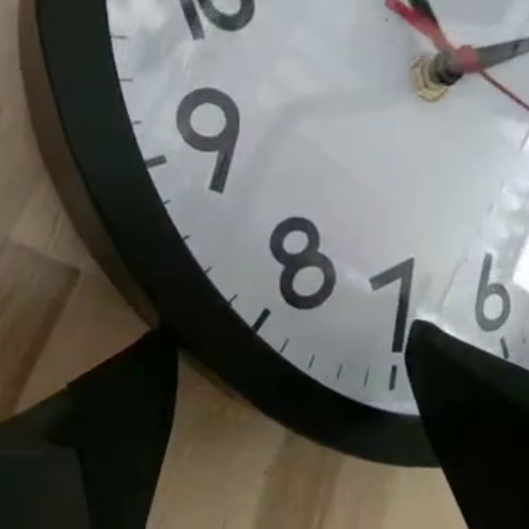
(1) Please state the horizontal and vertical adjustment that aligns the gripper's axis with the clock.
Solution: right 0.016 m, then up 0.036 m
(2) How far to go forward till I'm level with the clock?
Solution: 0.042 m
